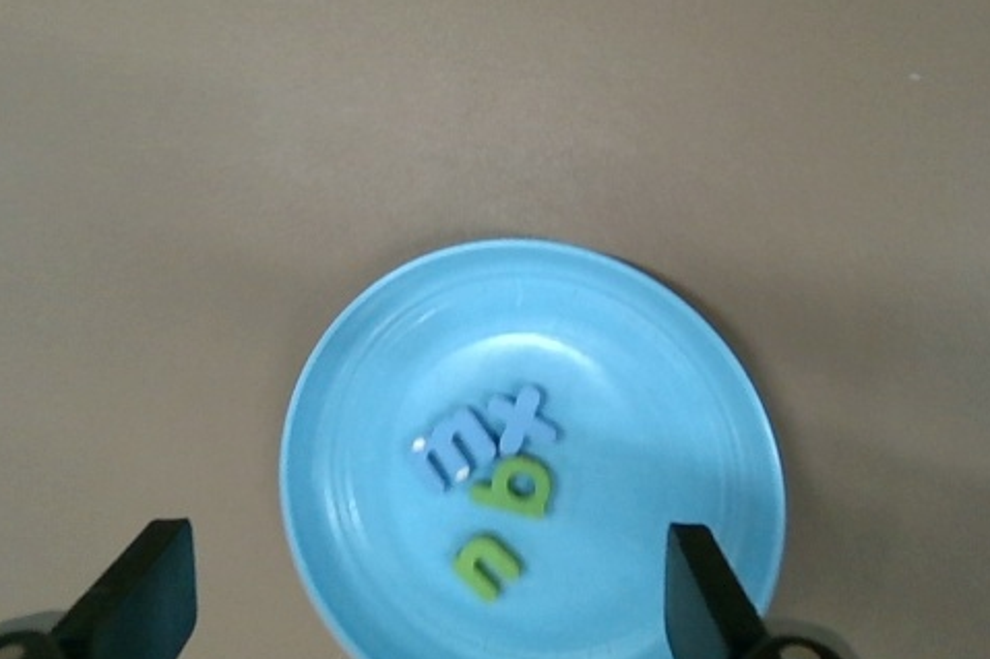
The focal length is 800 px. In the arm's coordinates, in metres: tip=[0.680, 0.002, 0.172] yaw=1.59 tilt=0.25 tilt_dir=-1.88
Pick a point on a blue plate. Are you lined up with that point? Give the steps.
Blue plate: at (517, 405)
Going straight down, the gripper lands at: (552, 414)
Error right in the image ≈ -0.014 m
Error up in the image ≈ 0.004 m
Image right, in the arm's axes = (cos(yaw), sin(yaw)) = (cos(1.59), sin(1.59)) = (-0.019, 1.000)
Image up, in the arm's axes = (-sin(yaw), cos(yaw)) = (-1.000, -0.019)
Move = error right × image right + error up × image up = -0.014 × (-0.019, 1.000) + 0.004 × (-1.000, -0.019) = (-0.004, -0.014) m
Goal = tip + move = (0.680, 0.002) + (-0.004, -0.014) = (0.676, -0.012) m
Length of the move = √((-0.004)² + (-0.014)²) = 0.015 m
Lined up (within 0.02 m)? 0.015 < 0.02, so yes
